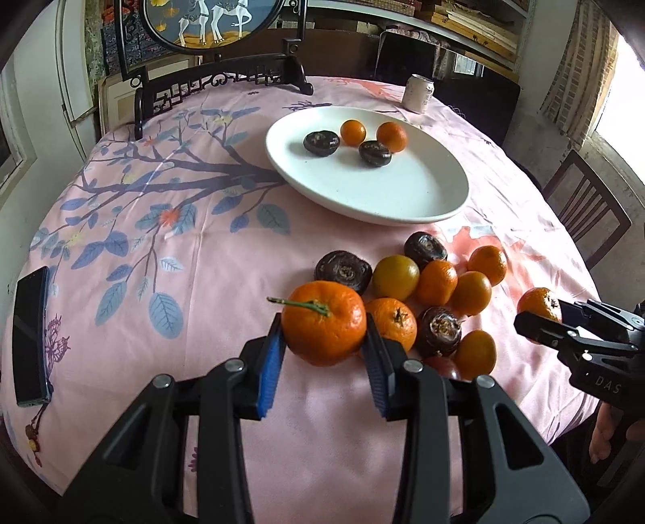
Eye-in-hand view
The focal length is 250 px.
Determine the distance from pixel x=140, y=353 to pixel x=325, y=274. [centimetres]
15.4 cm
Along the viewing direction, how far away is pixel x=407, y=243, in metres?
0.208 m
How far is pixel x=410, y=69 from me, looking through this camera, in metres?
1.827 m
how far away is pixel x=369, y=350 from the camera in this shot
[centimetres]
9.3 cm
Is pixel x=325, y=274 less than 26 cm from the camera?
Yep
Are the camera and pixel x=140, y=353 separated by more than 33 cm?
Nope
